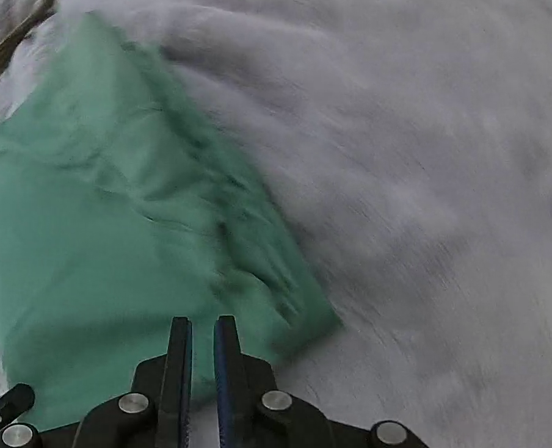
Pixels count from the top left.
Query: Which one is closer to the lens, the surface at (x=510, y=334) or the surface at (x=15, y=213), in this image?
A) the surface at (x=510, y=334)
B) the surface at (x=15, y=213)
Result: A
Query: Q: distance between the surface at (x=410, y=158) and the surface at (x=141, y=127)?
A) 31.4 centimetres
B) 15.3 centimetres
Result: B
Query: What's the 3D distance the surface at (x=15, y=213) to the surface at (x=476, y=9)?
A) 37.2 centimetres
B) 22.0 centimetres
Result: A
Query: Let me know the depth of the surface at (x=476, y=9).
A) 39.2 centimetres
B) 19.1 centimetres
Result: B
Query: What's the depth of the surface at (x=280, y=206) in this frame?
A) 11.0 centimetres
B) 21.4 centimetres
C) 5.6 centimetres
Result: B
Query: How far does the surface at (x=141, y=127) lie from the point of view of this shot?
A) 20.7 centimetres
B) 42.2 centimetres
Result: A
